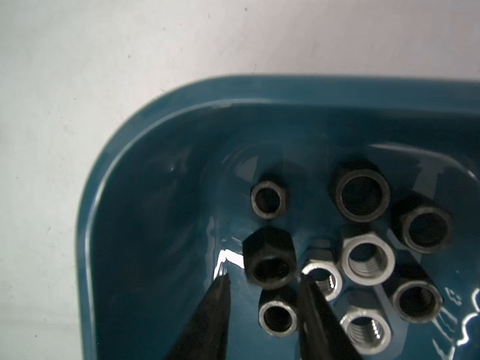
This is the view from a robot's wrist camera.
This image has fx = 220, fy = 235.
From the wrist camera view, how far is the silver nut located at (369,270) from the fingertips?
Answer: ~4.8 cm
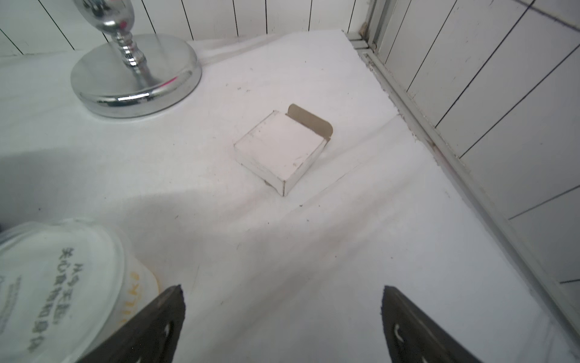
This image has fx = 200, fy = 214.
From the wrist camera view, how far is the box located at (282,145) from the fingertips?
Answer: ~12.6 cm
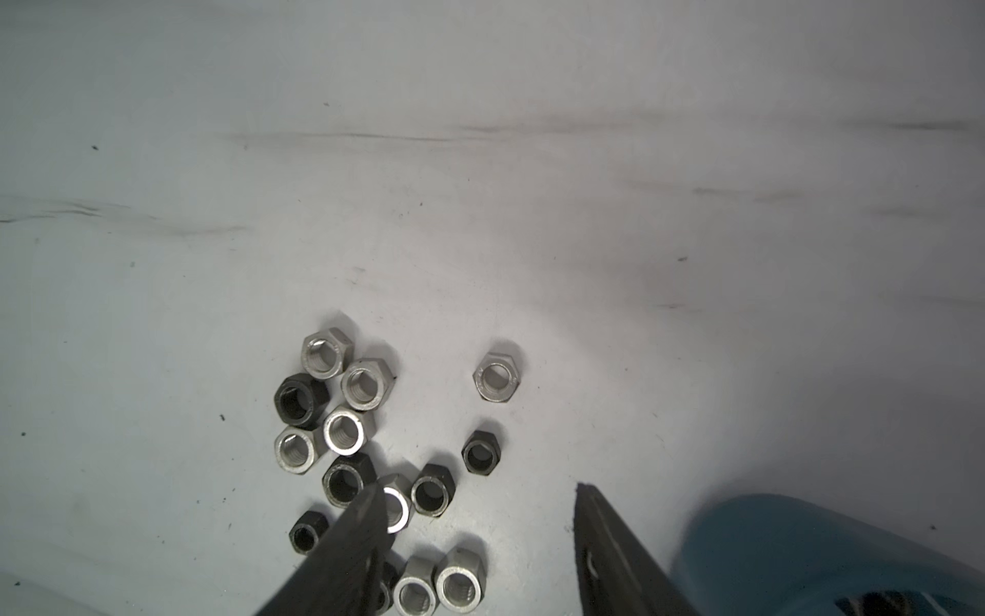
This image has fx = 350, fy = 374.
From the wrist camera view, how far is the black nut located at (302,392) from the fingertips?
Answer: ~13.7 cm
